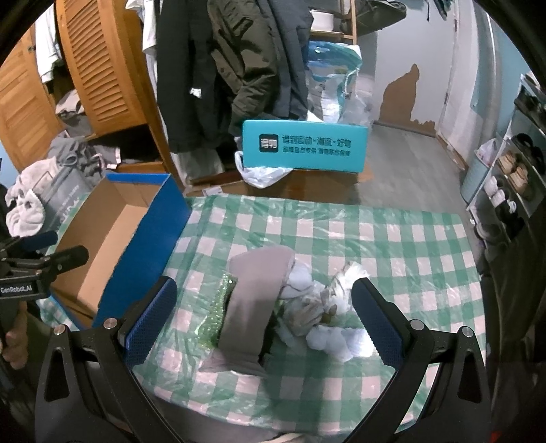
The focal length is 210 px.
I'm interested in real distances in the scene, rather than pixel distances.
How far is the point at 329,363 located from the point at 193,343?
0.200 metres

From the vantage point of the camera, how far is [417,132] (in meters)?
1.297

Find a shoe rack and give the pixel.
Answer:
(512, 177)

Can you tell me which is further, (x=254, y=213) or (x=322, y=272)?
(x=254, y=213)

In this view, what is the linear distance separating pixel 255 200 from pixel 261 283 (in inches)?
7.76

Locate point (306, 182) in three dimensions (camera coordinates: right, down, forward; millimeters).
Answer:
(128, -116, 620)

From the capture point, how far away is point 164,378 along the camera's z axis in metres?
0.219

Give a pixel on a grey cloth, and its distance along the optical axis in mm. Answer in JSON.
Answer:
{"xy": [259, 293], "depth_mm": 247}

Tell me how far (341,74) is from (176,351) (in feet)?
2.236

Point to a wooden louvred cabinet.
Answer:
(99,68)

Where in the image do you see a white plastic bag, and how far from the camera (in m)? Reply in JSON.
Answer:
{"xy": [263, 174], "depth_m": 0.576}

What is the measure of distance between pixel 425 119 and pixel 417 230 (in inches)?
61.13

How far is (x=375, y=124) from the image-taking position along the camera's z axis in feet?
4.487

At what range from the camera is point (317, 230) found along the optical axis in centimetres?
37.8

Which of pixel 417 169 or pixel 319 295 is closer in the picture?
pixel 319 295

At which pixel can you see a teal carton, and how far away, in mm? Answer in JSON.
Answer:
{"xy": [304, 147], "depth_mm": 531}

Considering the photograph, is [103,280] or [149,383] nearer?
[149,383]

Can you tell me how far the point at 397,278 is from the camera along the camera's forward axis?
0.305 m

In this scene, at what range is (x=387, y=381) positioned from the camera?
7.71 inches

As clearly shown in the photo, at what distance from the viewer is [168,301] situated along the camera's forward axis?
9.1 centimetres

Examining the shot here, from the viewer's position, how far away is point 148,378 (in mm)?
217

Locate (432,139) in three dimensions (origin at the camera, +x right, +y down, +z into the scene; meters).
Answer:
(1.390, -0.667, 1.230)
